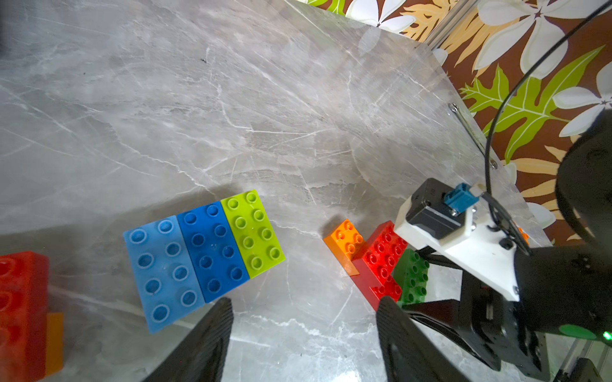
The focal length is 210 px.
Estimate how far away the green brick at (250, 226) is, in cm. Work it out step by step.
Physical size ≈ 6.3 cm
Endpoints: (237, 194), (268, 269)
Apparent size = √((268 - 237)² + (269 - 194)²) = 81 px
Distance from the camera = focal length · physical size / apparent size = 210 · 6.3 / 81 = 16.3 cm
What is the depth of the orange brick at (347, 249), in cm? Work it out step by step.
Physical size ≈ 3.6 cm
Endpoints: (336, 258), (363, 239)
Apparent size = √((363 - 336)² + (258 - 239)²) = 33 px
Distance from the camera = focal length · physical size / apparent size = 210 · 3.6 / 33 = 22.9 cm
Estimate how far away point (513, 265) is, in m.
0.170
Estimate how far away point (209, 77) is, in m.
0.267
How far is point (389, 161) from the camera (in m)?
0.351
